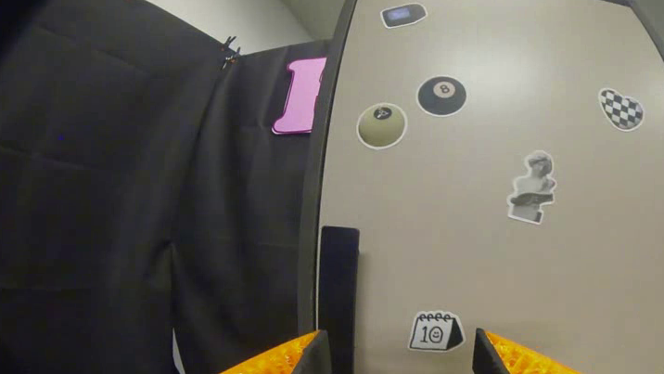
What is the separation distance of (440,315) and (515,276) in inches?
2.74

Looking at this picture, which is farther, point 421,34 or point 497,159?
point 421,34

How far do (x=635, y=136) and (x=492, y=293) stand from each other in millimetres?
203

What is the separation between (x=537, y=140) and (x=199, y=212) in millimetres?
1032

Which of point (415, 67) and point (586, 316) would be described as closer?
point (586, 316)

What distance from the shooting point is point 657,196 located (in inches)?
5.07

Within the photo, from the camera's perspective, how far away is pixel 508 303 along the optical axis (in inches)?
7.02

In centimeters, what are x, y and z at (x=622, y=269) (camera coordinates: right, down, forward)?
(22.1, 6.9, 13.6)

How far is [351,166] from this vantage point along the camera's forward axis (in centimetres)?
26.1

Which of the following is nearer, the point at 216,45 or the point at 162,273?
the point at 162,273

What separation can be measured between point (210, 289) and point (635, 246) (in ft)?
3.41

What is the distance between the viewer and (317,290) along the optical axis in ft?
0.75

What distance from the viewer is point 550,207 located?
17.8 centimetres

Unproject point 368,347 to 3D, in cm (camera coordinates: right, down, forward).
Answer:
(2.5, 15.7, 22.1)

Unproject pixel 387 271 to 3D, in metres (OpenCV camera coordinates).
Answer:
(0.043, 0.078, 0.228)

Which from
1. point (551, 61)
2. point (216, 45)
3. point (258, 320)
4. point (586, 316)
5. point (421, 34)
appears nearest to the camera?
point (586, 316)

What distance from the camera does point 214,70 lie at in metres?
1.28

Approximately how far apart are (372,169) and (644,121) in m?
0.26

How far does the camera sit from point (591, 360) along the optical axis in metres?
0.13

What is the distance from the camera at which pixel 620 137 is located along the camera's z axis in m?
0.15

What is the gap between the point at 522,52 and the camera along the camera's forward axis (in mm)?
210

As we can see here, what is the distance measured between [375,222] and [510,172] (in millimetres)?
120

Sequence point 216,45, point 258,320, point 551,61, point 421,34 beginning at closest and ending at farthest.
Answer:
point 551,61 → point 421,34 → point 258,320 → point 216,45
